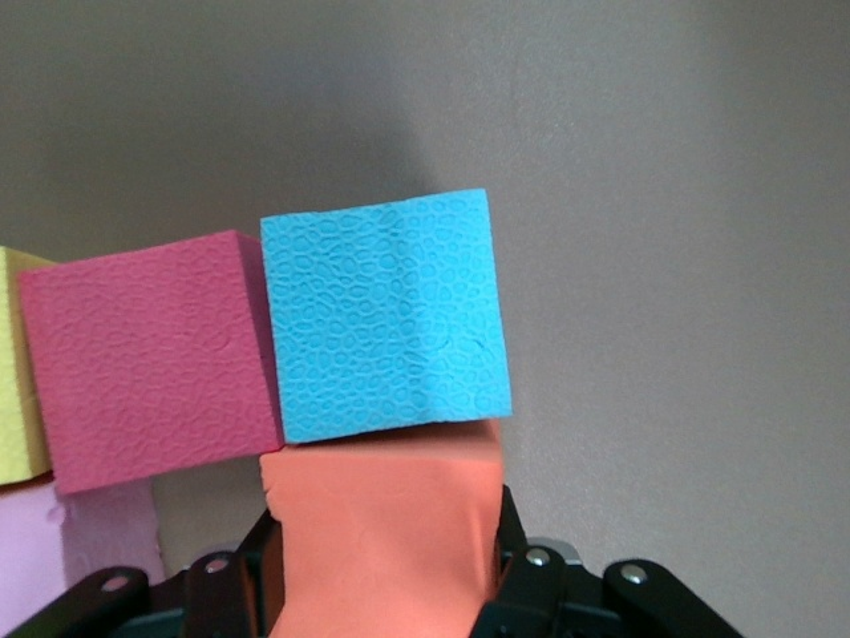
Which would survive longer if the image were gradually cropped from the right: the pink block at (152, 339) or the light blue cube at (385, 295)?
The pink block.
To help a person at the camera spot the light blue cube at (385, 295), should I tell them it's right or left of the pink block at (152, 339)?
Right.
